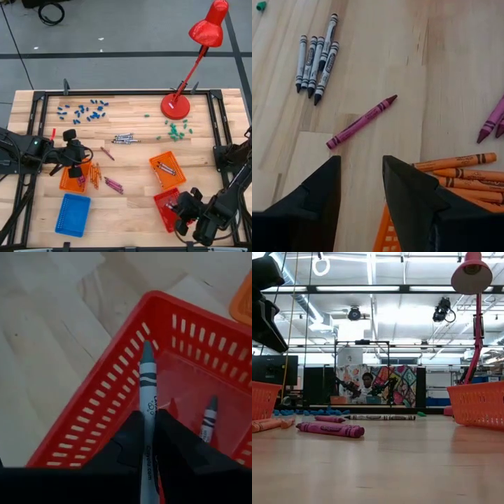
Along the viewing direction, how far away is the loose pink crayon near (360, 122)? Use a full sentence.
Measured from the camera, the loose pink crayon near (360, 122) is 24.1 cm away.
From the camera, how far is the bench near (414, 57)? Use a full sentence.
As far as I can tell, the bench near (414, 57) is 27.1 cm from the camera.
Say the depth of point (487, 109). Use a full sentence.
Along the camera's viewing axis, point (487, 109) is 23.6 cm out.
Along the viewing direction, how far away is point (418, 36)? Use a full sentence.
The range from the camera to point (418, 36) is 28.2 cm.
